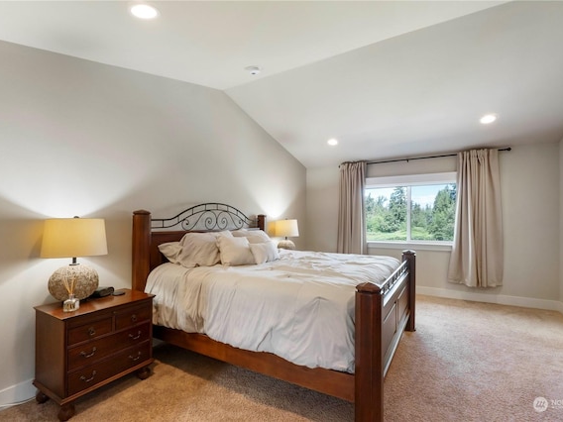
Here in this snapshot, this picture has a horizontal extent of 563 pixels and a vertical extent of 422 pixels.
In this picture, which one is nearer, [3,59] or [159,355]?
[3,59]

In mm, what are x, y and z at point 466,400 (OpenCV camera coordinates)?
(1333, 1367, 2082)

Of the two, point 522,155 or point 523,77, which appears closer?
point 523,77

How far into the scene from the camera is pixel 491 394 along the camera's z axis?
84.6 inches

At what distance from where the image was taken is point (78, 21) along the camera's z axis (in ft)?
6.71

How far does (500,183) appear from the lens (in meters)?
4.33

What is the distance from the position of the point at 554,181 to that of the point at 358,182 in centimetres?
277

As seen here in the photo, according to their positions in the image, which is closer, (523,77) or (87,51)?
(87,51)

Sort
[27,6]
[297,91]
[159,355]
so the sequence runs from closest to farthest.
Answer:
[27,6] < [159,355] < [297,91]

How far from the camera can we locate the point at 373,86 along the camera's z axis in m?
3.42

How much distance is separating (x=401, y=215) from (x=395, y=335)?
316 cm

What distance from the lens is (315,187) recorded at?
5.95 metres

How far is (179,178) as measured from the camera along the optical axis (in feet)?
11.2

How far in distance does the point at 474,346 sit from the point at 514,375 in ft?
1.87

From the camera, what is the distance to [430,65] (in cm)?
296

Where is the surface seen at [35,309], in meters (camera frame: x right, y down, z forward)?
(-1.79, 0.72, 2.19)

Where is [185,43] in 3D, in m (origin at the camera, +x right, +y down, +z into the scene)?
(-0.79, -1.39, 2.46)

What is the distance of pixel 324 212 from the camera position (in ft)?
19.1

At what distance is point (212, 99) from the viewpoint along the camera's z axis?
12.4ft

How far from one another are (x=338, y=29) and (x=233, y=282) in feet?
7.27

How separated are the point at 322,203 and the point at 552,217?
3515 millimetres

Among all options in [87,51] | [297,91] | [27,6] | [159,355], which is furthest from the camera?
[297,91]

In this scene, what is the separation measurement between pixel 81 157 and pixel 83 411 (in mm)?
1931
